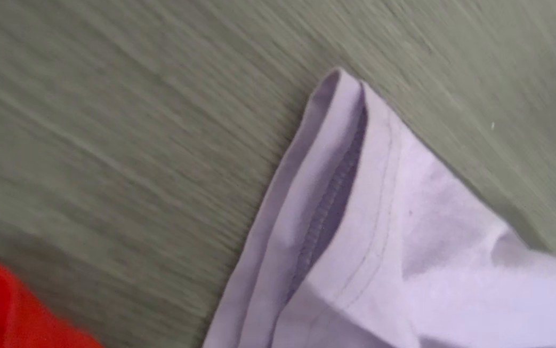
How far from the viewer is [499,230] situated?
152mm

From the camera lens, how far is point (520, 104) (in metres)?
0.194

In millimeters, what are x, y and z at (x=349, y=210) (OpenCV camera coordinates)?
(24, 11, 117)

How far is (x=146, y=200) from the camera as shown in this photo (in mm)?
106

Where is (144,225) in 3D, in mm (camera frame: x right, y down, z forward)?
(-40, 15, 105)

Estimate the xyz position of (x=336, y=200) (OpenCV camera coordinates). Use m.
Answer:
(0.019, 0.009, 0.120)

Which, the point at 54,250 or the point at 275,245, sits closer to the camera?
the point at 54,250

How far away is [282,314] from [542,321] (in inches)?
5.31

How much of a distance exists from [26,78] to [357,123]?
9.9cm

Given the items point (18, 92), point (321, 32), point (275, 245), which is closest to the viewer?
point (18, 92)

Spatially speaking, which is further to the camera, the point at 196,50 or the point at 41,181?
the point at 196,50

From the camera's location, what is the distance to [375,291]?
0.404 feet

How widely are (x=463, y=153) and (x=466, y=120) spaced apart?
1.5cm

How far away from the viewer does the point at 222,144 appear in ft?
0.385

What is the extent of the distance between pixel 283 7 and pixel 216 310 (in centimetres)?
10.0

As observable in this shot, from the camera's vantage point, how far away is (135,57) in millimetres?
107

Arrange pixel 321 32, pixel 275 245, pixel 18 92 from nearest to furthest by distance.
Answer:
1. pixel 18 92
2. pixel 275 245
3. pixel 321 32

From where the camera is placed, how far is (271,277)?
0.113 m

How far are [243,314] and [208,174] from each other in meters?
0.044

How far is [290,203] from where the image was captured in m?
0.119

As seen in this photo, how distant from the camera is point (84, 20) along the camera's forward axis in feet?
0.335

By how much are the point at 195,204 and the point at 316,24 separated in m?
0.076

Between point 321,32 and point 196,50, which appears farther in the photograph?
point 321,32
